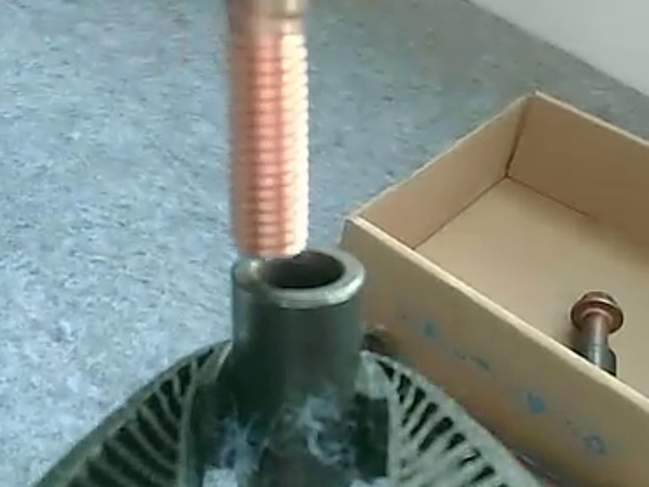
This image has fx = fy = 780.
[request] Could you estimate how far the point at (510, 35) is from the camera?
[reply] 556 millimetres
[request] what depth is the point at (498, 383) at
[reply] 277 millimetres
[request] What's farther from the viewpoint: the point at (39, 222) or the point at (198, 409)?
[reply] the point at (39, 222)
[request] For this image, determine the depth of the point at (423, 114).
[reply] 464 millimetres
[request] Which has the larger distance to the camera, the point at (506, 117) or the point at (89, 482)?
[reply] the point at (506, 117)
